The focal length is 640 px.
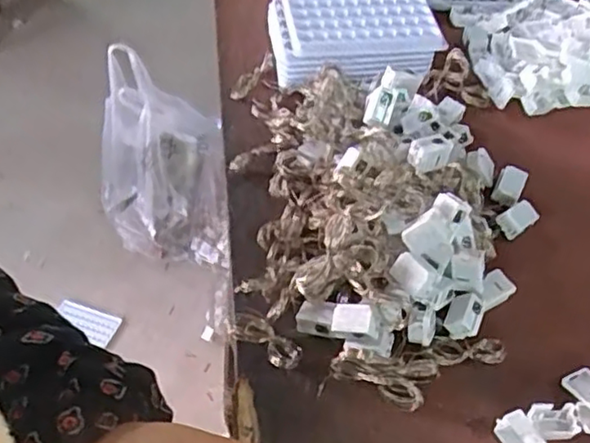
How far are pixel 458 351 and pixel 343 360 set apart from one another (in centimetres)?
7.2

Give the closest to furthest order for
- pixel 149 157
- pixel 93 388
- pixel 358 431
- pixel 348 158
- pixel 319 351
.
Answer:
pixel 93 388, pixel 358 431, pixel 319 351, pixel 348 158, pixel 149 157

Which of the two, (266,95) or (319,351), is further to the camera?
(266,95)

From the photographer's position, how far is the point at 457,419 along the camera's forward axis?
0.358m

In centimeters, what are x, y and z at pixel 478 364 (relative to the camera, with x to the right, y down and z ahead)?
(11.3, 8.7, 37.8)

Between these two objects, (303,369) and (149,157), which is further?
(149,157)

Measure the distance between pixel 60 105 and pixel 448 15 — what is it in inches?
52.15

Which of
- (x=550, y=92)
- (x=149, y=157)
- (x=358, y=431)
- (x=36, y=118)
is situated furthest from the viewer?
(x=36, y=118)

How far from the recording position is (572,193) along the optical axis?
1.607ft

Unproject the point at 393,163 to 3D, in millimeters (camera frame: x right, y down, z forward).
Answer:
(65, -36, 424)

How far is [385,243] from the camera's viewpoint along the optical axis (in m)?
0.403

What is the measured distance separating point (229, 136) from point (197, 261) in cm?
84.5

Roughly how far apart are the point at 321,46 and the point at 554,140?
0.669ft

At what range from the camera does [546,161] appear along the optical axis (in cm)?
50.3

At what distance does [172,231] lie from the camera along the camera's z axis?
4.401ft

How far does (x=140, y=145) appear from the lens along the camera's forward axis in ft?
4.271

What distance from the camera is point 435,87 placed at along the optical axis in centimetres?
54.9

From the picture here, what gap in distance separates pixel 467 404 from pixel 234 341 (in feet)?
0.481

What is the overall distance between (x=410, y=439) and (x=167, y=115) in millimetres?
1055

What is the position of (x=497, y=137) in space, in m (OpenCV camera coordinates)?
(0.166, -0.067, 0.524)

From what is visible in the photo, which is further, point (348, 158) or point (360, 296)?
point (348, 158)

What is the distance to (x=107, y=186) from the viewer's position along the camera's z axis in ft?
4.703

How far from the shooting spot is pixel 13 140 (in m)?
1.638
